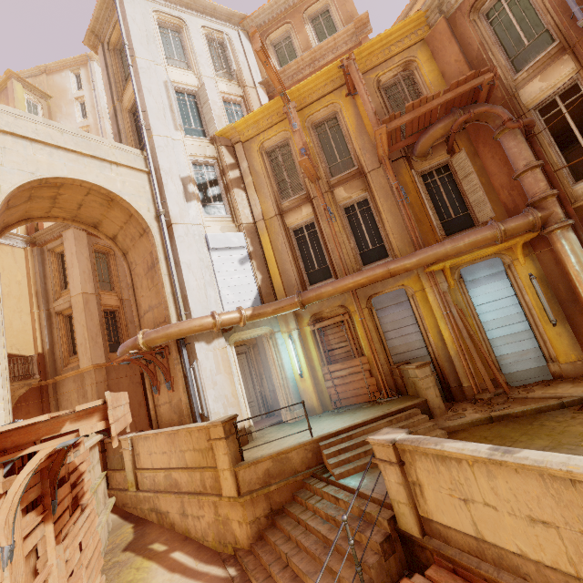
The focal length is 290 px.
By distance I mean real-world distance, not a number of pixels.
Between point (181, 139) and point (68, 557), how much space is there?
1297 centimetres

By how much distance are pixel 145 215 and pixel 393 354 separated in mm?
10070

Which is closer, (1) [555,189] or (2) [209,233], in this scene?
(1) [555,189]

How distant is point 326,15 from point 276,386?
18401 millimetres

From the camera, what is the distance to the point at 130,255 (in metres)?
11.6

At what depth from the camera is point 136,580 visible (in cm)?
720

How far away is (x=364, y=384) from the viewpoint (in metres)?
10.2

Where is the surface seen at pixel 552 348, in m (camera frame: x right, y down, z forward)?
(7.64, 1.67, 8.53)

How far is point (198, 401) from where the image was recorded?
9062 millimetres

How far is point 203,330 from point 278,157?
27.2 ft

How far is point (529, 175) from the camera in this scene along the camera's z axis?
813 centimetres

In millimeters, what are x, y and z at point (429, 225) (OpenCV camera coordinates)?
(4779, -2287, 10094)

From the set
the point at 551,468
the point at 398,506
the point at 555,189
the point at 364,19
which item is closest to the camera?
the point at 551,468

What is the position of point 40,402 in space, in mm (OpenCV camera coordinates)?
(-13055, 5758, 15164)

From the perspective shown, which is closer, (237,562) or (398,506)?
(398,506)

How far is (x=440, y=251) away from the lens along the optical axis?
8742mm

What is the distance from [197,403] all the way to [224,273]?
4.58 m

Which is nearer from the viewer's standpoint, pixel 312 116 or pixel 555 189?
pixel 555 189

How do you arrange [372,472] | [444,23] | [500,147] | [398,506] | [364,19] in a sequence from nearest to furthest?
1. [398,506]
2. [372,472]
3. [500,147]
4. [444,23]
5. [364,19]

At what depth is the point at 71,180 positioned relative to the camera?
903 centimetres

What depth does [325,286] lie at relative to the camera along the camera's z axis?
9.94 meters

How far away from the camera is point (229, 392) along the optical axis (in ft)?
31.1

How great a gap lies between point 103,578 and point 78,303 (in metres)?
12.5
